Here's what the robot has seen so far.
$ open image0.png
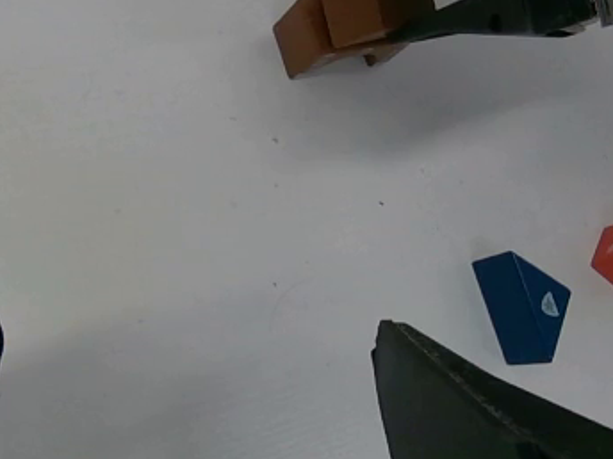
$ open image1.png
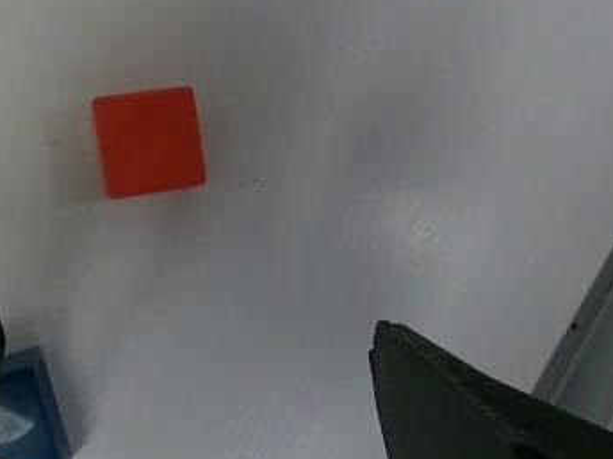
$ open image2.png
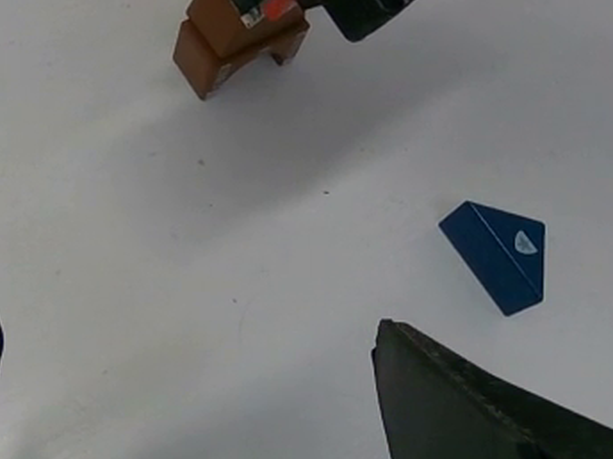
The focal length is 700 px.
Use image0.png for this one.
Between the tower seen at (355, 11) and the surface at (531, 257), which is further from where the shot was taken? Between the surface at (531, 257) and the tower seen at (355, 11), the one lying at greater depth is the surface at (531, 257).
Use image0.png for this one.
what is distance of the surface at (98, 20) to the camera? The surface at (98, 20) is at a depth of 31.1 centimeters.
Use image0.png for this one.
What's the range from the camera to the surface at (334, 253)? The camera sees the surface at (334, 253) at a depth of 34.1 centimeters.
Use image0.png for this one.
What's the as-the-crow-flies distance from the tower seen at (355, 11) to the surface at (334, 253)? The real-world distance between the tower seen at (355, 11) and the surface at (334, 253) is approximately 11.1 centimeters.
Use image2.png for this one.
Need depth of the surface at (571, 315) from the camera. The distance from the camera to the surface at (571, 315) comes out to 37.1 centimeters.
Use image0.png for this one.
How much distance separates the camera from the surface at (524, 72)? The z-distance from the camera to the surface at (524, 72) is 43.3 centimeters.
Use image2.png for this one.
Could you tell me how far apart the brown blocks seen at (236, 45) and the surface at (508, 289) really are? Straight-line distance, the brown blocks seen at (236, 45) to the surface at (508, 289): 17.3 centimeters.
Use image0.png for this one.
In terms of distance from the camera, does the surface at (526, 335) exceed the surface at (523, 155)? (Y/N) N.
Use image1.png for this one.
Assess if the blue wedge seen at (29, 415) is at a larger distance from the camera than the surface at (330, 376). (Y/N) N.
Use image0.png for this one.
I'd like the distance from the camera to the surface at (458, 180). Judging by eye, the surface at (458, 180) is 38.9 centimeters from the camera.
